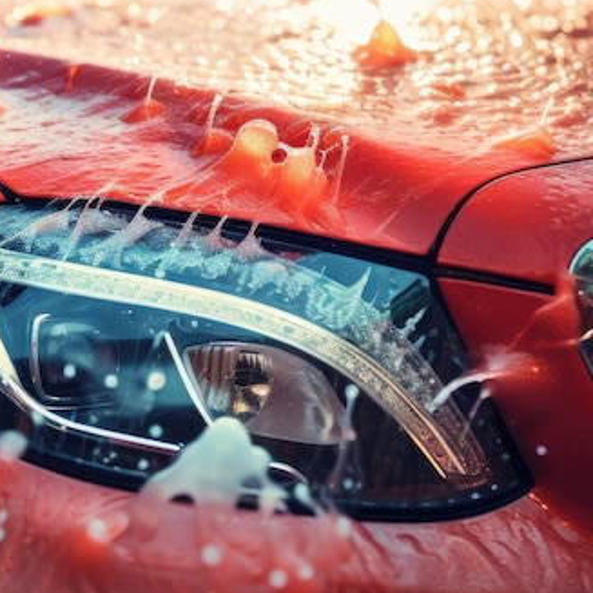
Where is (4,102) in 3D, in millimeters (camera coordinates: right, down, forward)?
(-364, -242, 2034)

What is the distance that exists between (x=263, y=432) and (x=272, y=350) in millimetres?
85

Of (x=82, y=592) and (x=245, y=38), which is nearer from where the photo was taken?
(x=82, y=592)

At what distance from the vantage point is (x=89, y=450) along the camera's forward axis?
5.24 ft

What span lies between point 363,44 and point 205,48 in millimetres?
220

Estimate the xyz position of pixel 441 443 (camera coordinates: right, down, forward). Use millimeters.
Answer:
(143, 145, 1631)

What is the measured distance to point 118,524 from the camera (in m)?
1.53

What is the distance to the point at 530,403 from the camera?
5.40 feet

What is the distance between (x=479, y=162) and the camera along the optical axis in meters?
1.75

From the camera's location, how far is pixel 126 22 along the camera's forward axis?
2.51m

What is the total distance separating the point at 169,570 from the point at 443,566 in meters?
0.26

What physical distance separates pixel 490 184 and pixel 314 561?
0.45 metres

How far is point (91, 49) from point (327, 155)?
602 millimetres

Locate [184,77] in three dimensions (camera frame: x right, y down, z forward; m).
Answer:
(-0.14, -0.27, 2.03)

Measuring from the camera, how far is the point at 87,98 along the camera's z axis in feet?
6.59

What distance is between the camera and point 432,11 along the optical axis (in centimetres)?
261

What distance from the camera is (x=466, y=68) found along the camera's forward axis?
86.4 inches

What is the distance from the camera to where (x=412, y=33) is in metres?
2.40

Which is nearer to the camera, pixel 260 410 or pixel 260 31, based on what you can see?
pixel 260 410

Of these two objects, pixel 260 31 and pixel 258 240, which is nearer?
pixel 258 240

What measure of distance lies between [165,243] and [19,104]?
17.0 inches
